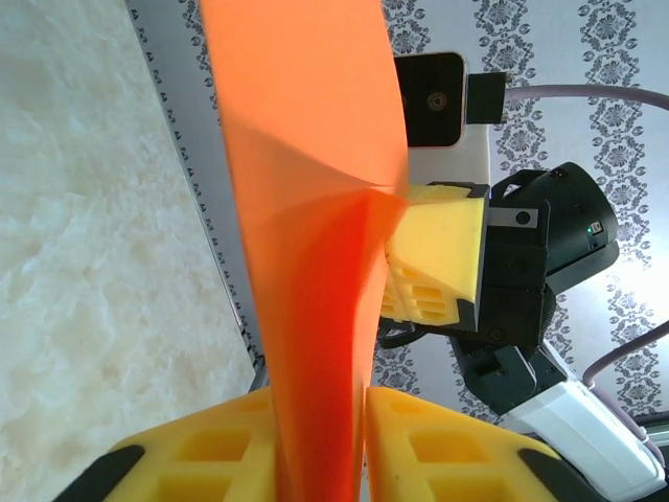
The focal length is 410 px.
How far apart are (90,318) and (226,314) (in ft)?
0.86

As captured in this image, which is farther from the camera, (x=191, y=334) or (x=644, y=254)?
(x=644, y=254)

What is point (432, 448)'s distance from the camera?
0.229 feet

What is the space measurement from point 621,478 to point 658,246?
0.47 m

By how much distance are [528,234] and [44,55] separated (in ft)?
1.34

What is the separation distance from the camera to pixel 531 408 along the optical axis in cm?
30.7

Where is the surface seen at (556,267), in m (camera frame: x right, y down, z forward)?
(0.127, 0.007, 0.227)

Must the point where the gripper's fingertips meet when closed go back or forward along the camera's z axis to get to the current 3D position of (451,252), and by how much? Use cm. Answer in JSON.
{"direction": "forward", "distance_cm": 2.3}

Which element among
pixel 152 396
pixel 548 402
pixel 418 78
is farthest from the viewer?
pixel 152 396

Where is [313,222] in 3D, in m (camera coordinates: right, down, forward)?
(-0.003, -0.006, 0.070)

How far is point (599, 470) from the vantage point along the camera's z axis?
0.33 metres

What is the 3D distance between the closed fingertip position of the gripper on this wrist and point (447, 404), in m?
0.74

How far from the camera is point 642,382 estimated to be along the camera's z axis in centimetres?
71.8

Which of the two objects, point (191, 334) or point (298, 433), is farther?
point (191, 334)

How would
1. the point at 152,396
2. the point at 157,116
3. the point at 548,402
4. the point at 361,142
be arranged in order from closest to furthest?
the point at 361,142 < the point at 548,402 < the point at 152,396 < the point at 157,116

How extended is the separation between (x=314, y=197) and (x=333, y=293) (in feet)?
0.06

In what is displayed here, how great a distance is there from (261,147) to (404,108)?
0.425 feet

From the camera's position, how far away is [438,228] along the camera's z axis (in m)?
0.12

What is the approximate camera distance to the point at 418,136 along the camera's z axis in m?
0.18

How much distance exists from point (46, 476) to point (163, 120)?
0.42 meters

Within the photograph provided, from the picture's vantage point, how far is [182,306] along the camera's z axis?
47.3cm

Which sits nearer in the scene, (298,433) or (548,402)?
(298,433)

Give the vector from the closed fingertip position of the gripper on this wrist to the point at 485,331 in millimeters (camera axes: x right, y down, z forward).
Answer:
(63, -3, 73)

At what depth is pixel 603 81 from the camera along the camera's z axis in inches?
23.04

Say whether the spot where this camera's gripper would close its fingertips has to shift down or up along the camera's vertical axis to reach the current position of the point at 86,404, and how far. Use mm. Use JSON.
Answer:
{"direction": "down", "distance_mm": 77}

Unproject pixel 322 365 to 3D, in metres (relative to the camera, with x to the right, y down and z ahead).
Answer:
(-0.001, 0.019, 0.070)

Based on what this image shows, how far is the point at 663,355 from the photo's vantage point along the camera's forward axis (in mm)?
703
